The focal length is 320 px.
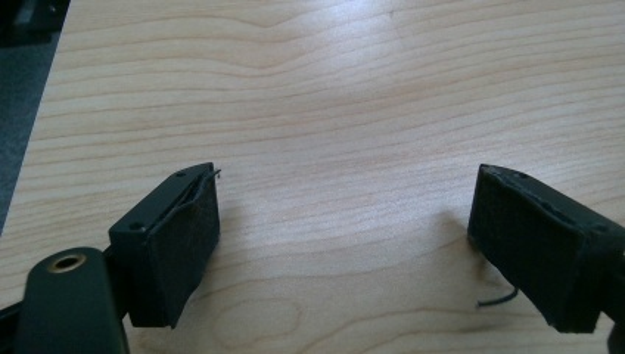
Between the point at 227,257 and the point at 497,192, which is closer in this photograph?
the point at 497,192

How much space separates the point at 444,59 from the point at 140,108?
0.128 m

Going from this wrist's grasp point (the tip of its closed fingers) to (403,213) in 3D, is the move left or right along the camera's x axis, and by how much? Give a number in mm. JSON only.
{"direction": "right", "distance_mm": 22}

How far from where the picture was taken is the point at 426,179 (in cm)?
11.6

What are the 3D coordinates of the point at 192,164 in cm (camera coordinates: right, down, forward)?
(-4.5, -0.5, 12.1)

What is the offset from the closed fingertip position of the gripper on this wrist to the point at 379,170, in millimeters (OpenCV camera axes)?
(15, -10, 4)

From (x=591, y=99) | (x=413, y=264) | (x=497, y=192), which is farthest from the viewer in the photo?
(x=591, y=99)

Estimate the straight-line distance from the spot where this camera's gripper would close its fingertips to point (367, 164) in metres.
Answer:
0.017

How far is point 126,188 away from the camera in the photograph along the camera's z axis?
117 millimetres

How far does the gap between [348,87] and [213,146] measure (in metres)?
0.059

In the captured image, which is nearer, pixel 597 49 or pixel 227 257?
pixel 227 257

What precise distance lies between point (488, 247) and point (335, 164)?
56 mm

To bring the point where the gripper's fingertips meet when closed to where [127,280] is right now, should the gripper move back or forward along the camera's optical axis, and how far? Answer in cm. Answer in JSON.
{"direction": "back", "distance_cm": 4.9}

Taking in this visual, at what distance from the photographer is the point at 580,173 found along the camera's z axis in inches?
4.38

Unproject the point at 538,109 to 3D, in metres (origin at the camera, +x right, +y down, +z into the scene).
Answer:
(0.088, -0.026, 0.123)

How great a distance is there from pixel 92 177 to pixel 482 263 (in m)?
0.141

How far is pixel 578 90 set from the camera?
126mm

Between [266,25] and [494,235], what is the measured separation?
12.8 cm

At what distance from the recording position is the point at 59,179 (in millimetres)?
119

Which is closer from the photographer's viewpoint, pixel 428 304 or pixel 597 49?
pixel 428 304

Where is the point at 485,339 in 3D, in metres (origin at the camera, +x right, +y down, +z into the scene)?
(0.052, 0.048, 0.095)

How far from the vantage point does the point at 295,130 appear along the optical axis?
0.125 metres

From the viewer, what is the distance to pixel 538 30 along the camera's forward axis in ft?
0.460

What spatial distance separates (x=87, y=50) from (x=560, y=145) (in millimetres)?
202

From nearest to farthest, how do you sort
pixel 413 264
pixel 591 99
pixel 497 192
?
pixel 497 192, pixel 413 264, pixel 591 99

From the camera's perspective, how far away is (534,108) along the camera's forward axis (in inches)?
4.84

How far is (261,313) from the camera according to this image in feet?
0.325
